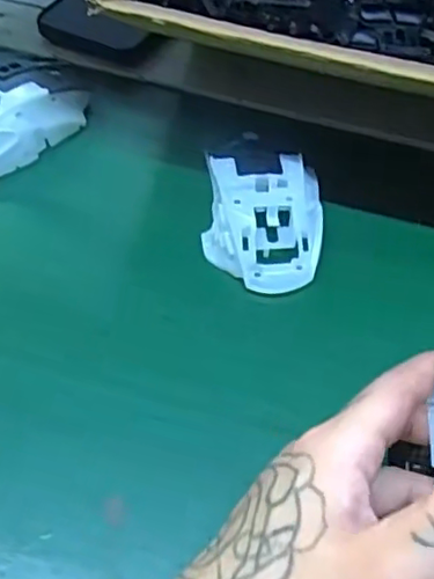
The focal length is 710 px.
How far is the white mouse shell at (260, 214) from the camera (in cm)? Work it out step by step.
Endpoints: (280, 153), (279, 294)
Actual size: about 7.7 cm
Size in the image = sqrt((280 - 279)^2 + (294 - 153)^2) = 141 px
Depth = focal length * actual size / size in the image = 710 * 7.7 / 141 = 38.8 cm
